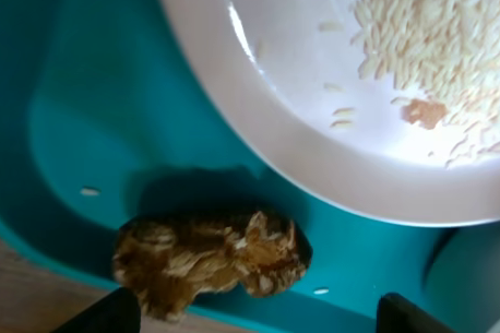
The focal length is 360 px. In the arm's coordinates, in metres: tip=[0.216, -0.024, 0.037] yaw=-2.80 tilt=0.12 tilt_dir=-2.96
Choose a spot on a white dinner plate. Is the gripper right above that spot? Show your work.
White dinner plate: at (264, 59)
Where the gripper would land: (248, 248)
Error right in the image ~ 0.006 m
Error up in the image ~ 0.058 m
Image right, in the arm's axes = (cos(yaw), sin(yaw)) = (cos(-2.80), sin(-2.80)) = (-0.942, -0.335)
Image up, in the arm's axes = (-sin(yaw), cos(yaw)) = (0.335, -0.942)
Move = error right * image right + error up * image up = 0.006 * (-0.942, -0.335) + 0.058 * (0.335, -0.942) = (0.014, -0.057) m
New position = tip + move = (0.216, -0.024) + (0.014, -0.057) = (0.230, -0.081) m
Length of the move = sqrt(0.014**2 + (-0.057)**2) = 0.059 m
Lined up (within 0.02 m)? 0.059 >= 0.02, so no
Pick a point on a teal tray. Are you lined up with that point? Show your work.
Teal tray: at (80, 110)
Where the gripper would land: (248, 248)
Error right in the image ~ -0.051 m
Error up in the image ~ 0.042 m
Image right, in the arm's axes = (cos(yaw), sin(yaw)) = (cos(-2.80), sin(-2.80)) = (-0.942, -0.335)
Image up, in the arm's axes = (-sin(yaw), cos(yaw)) = (0.335, -0.942)
Move = error right * image right + error up * image up = -0.051 * (-0.942, -0.335) + 0.042 * (0.335, -0.942) = (0.062, -0.022) m
New position = tip + move = (0.216, -0.024) + (0.062, -0.022) = (0.278, -0.046) m
Length of the move = sqrt(0.062**2 + (-0.022)**2) = 0.066 m
Lined up (within 0.02 m)? 0.066 >= 0.02, so no
